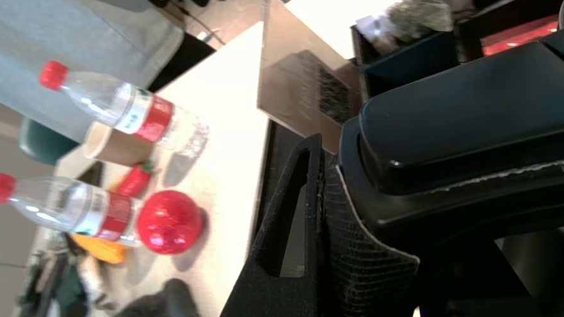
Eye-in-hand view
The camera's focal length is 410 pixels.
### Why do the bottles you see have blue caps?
The bottle caps are red, not blue.

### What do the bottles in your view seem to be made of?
Clear plastic

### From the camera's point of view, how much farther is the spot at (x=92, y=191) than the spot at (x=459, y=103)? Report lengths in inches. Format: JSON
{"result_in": 18.5}

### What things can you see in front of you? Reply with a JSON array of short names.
["plastic bottle with red cap", "plastic bottle with red cap", "shiny red round object", "orange-yellow object", "cup-like container", "white table", "black gripper", "dark bin"]

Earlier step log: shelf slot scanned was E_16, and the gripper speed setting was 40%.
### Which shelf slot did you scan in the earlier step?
Slot E_16

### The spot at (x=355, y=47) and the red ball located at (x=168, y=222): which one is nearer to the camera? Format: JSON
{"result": "spot at (x=355, y=47)"}

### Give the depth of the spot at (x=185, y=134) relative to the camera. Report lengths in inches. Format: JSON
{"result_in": 23.6}

